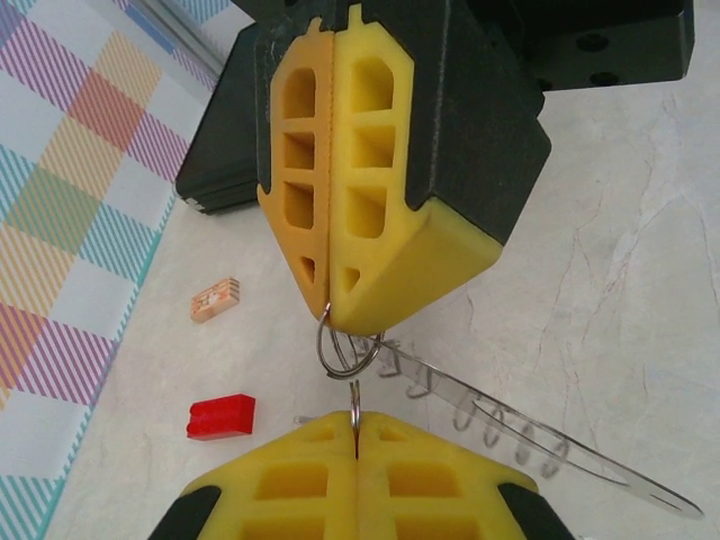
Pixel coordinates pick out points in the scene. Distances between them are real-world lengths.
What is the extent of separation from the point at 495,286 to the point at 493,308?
18 mm

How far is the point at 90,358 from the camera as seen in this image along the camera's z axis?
58.0cm

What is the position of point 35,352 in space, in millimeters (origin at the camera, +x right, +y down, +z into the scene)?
(-385, 98, 529)

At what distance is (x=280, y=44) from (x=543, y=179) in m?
0.289

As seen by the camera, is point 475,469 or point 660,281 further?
point 660,281

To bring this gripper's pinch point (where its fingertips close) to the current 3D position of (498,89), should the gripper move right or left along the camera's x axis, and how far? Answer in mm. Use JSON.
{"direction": "right", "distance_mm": 27}

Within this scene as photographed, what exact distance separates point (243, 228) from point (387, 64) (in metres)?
0.475

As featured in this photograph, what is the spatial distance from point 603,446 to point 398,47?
253mm

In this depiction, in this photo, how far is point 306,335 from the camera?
40.1cm

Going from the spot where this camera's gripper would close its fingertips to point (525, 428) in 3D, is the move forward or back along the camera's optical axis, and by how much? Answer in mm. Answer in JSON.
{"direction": "forward", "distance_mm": 177}

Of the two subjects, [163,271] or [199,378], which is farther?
[163,271]

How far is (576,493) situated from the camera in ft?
0.791

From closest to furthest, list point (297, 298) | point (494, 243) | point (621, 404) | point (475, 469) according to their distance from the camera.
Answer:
point (475, 469), point (494, 243), point (621, 404), point (297, 298)

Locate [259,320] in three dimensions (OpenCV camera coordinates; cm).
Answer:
(-9.5, 4.9, 44.6)

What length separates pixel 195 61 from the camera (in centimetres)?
78.8

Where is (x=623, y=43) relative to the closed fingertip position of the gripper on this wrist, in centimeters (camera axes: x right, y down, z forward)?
(5.9, -8.6, 0.4)

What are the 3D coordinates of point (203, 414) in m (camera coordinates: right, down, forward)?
(-0.136, 0.129, 0.397)

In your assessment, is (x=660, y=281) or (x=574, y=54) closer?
(x=574, y=54)

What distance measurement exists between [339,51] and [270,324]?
366 mm

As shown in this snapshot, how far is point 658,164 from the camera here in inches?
11.67

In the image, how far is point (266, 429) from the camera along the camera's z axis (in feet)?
1.243

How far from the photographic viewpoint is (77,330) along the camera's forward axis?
57.0 cm

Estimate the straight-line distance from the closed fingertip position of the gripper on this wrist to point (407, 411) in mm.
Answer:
236

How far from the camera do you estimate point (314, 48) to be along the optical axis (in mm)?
93

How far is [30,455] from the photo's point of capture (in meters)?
0.512

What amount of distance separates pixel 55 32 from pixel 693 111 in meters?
0.742

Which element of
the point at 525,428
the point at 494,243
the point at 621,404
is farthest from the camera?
the point at 525,428
